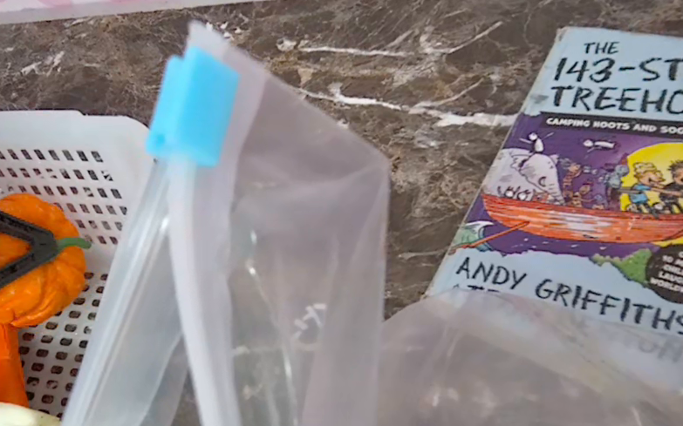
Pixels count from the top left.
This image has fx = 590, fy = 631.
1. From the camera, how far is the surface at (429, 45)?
About 0.456 m.
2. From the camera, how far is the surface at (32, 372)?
About 0.366 m.
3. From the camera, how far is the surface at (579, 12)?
About 0.448 m.
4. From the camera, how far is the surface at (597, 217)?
About 0.340 m.
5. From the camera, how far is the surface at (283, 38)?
About 0.488 m.
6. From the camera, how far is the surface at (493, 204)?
About 0.359 m.
